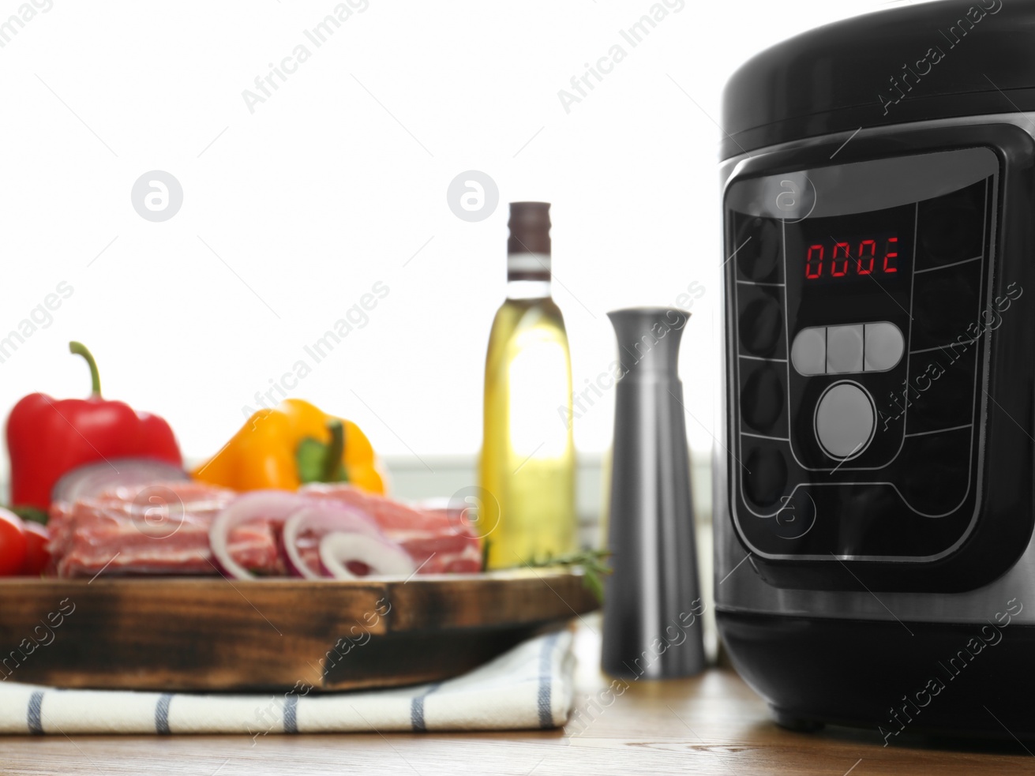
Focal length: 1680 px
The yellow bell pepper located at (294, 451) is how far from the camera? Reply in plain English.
Around 116.4 centimeters.
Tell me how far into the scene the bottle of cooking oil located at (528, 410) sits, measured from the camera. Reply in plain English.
Looks like 104.9 centimeters.
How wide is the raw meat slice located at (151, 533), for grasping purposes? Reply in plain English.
Approximately 4.3 centimeters.
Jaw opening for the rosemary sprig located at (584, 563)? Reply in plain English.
Best guess: 2.0 centimeters.
